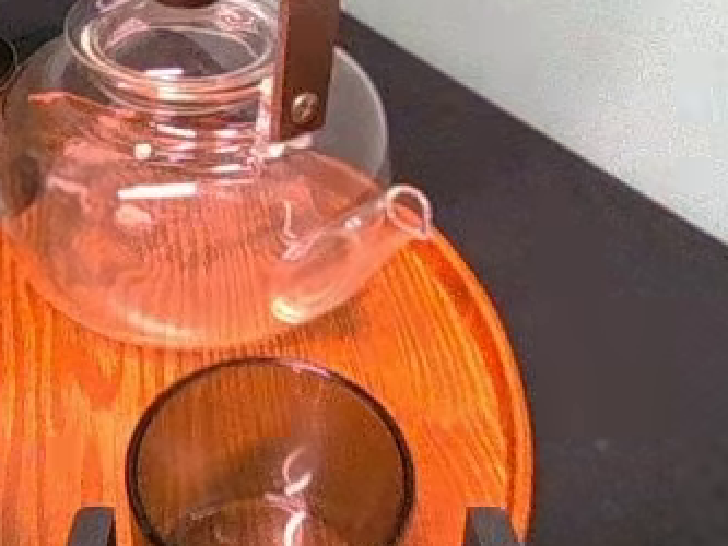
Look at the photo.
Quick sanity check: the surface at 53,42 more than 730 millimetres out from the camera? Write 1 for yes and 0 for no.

0

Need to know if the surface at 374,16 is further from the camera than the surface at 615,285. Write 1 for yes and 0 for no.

1

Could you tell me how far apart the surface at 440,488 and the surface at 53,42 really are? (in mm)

204 millimetres

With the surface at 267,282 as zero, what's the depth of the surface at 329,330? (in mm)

42 millimetres

